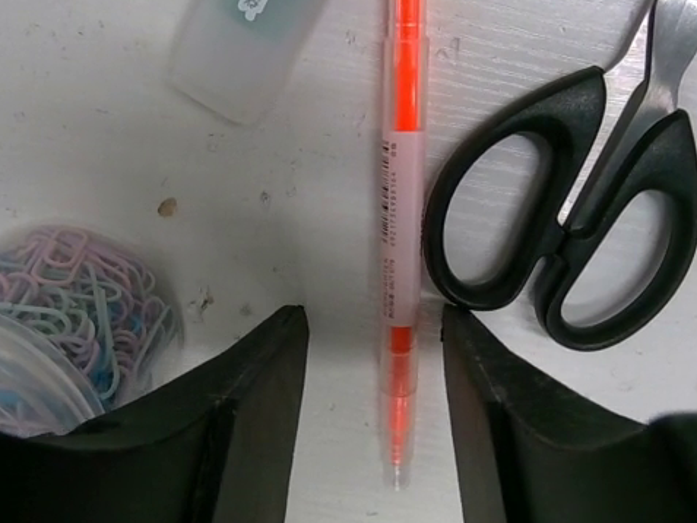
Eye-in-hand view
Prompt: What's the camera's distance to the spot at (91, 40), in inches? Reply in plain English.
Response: The spot at (91, 40) appears at a camera distance of 5.1 in.

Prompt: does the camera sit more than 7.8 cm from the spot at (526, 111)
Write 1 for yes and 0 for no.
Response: 1

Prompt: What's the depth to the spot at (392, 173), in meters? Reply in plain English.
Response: The spot at (392, 173) lies at roughly 0.131 m from the camera.

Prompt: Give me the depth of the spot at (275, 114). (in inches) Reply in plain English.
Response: The spot at (275, 114) appears at a camera distance of 5.2 in.

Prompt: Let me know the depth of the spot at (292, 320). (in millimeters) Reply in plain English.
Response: The distance from the camera to the spot at (292, 320) is 129 mm.

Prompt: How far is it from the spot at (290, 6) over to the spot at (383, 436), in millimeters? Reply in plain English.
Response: The vector from the spot at (290, 6) to the spot at (383, 436) has a length of 115 mm.

